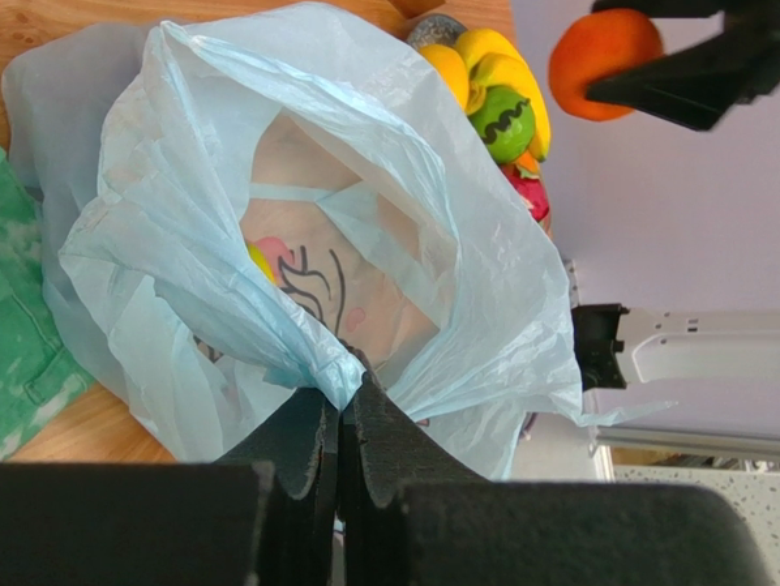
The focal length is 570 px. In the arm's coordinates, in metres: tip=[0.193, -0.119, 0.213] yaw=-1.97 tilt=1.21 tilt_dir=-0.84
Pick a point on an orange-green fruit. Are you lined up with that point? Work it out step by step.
Orange-green fruit: pixel (608, 43)
Spot straight below the gripper: (58, 358)
Offset right in the image ≈ 0.236 m
Offset up in the image ≈ 0.199 m
Image right, in the arm's axes = (cos(yaw), sin(yaw)) = (cos(-1.97), sin(-1.97)) = (-0.389, -0.921)
Image up, in the arm's axes = (-sin(yaw), cos(yaw)) = (0.921, -0.389)
Move = offset right × image right + offset up × image up = 0.236 × (-0.389, -0.921) + 0.199 × (0.921, -0.389) = (0.091, -0.295) m
Target = tip + move = (0.193, -0.119) + (0.091, -0.295) = (0.284, -0.414) m
Length of the move = √(0.091² + (-0.295)²) = 0.309 m
Lined up (within 0.02 m)? 0.309 ≥ 0.02, so no
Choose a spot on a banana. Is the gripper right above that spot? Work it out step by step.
Banana: pixel (454, 63)
Spot straight below the gripper: (58, 358)
Offset right in the image ≈ 0.307 m
Offset up in the image ≈ 0.272 m
Image right, in the arm's axes = (cos(yaw), sin(yaw)) = (cos(-1.97), sin(-1.97)) = (-0.389, -0.921)
Image up, in the arm's axes = (-sin(yaw), cos(yaw)) = (0.921, -0.389)
Move = offset right × image right + offset up × image up = 0.307 × (-0.389, -0.921) + 0.272 × (0.921, -0.389) = (0.131, -0.389) m
Target = tip + move = (0.193, -0.119) + (0.131, -0.389) = (0.324, -0.508) m
Length of the move = √(0.131² + (-0.389)²) = 0.410 m
Lined up (within 0.02 m)? 0.410 ≥ 0.02, so no
